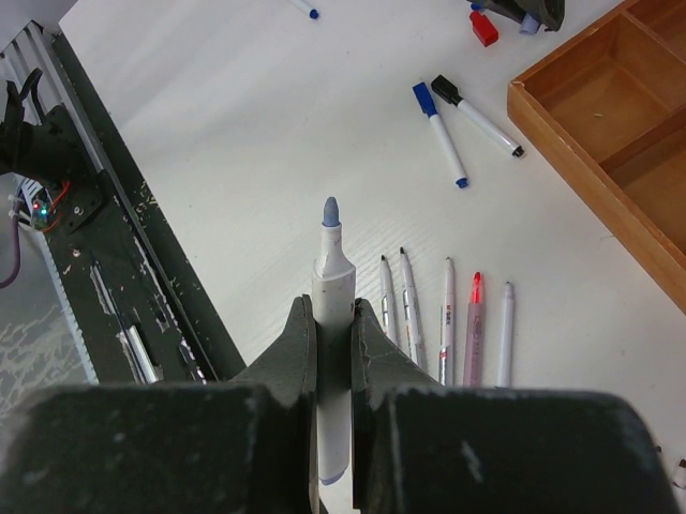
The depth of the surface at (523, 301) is 32 cm.
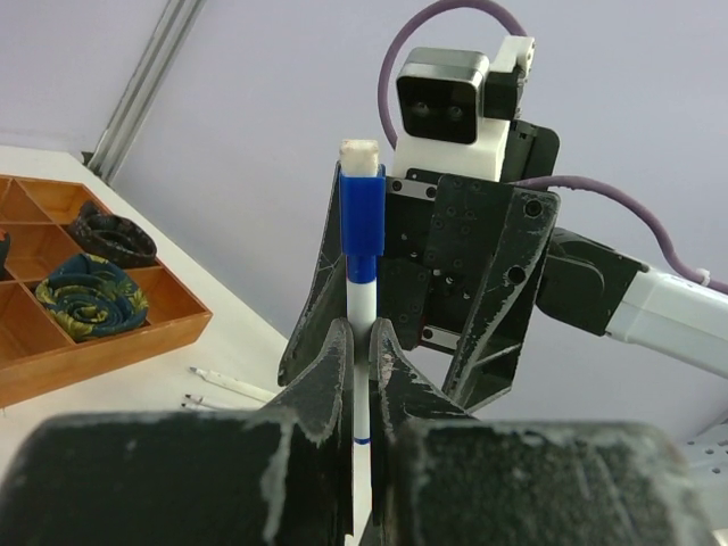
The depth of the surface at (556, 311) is 29 cm.
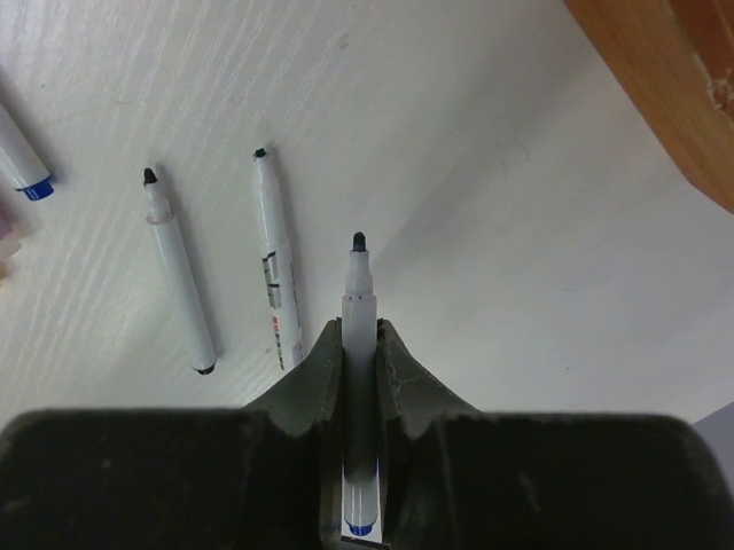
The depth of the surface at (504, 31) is 12 cm.
